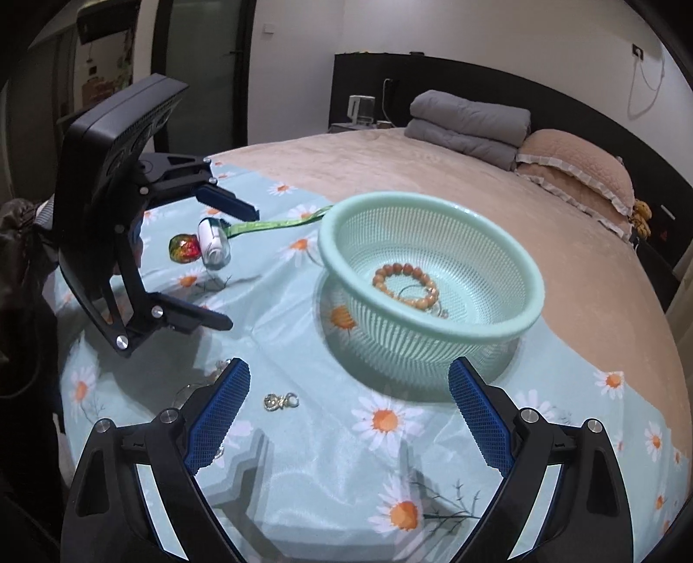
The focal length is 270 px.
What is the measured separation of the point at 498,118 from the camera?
0.92 metres

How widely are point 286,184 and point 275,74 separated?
1740mm

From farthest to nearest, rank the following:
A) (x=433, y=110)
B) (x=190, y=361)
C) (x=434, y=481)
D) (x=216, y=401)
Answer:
(x=433, y=110)
(x=190, y=361)
(x=434, y=481)
(x=216, y=401)

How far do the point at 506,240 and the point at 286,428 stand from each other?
0.27 meters

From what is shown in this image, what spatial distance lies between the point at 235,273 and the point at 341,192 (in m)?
0.26

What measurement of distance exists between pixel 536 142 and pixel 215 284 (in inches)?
55.40

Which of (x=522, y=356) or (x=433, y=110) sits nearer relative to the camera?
(x=522, y=356)

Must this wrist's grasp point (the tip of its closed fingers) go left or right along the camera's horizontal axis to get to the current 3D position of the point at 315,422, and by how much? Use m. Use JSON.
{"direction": "left", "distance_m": 0.022}

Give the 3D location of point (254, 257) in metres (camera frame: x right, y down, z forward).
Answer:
(-0.106, -0.036, 0.298)

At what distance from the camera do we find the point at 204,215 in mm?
368

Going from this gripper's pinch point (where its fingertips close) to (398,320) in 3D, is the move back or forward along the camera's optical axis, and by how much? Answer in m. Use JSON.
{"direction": "forward", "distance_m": 0.021}

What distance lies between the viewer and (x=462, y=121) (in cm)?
102.6

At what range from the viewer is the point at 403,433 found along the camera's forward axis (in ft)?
0.54

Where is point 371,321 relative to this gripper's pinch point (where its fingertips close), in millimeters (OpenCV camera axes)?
(18, -12, 63)

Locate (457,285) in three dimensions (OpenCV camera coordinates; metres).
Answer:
(0.130, -0.003, 0.293)

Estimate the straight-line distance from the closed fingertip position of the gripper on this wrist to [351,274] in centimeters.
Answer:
6.1

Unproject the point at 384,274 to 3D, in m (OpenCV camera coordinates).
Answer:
(0.042, -0.015, 0.282)

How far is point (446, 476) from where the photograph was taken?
140mm

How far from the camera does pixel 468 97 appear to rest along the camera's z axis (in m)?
1.21

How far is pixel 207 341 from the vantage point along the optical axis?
0.20m

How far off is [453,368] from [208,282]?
25.2cm

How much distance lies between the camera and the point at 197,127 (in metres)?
1.32

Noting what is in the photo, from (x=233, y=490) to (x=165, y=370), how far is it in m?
0.11

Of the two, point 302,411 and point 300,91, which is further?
point 300,91

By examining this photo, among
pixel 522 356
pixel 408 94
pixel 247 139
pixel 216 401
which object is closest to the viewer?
pixel 216 401

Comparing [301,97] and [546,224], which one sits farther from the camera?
[301,97]

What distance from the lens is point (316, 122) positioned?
2.00 metres
